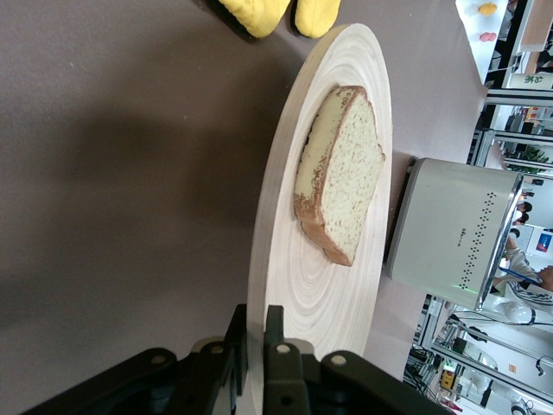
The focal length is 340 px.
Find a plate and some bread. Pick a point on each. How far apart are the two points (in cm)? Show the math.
Plate: pixel (327, 298), depth ≈ 25.9 cm
Bread: pixel (342, 156), depth ≈ 19.1 cm
Offset across the image ≈ 9.9 cm
Depth offset = 25.9 − 19.1 = 6.8 cm
Total distance = √(offset across the image² + depth offset²) = √(9.9² + 6.8²) = 12.0 cm
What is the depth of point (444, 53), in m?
0.630
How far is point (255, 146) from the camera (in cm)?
26.6
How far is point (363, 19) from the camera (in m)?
0.353
